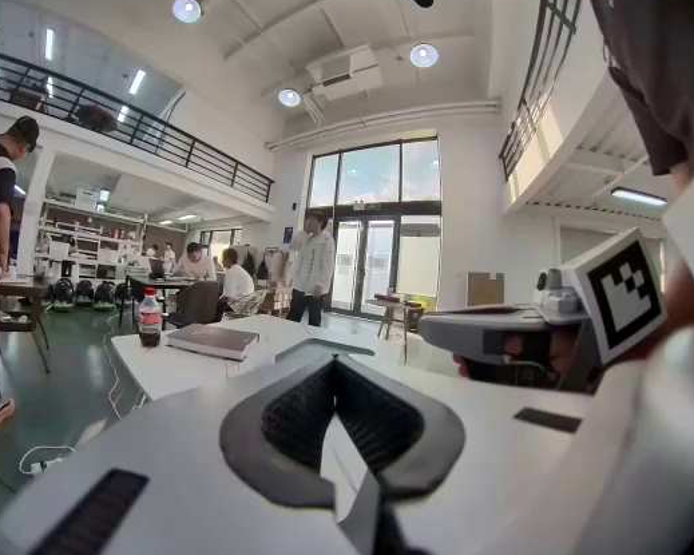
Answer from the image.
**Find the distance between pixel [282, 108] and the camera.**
4.41 m.

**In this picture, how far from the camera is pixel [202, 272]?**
2.16 m.

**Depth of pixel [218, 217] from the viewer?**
5.12 m.

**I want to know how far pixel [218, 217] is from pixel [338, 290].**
4.17 m.

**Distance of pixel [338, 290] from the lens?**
4.85 m.

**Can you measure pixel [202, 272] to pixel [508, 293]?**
4.84 m.

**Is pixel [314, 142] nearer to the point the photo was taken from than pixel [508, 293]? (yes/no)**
No.

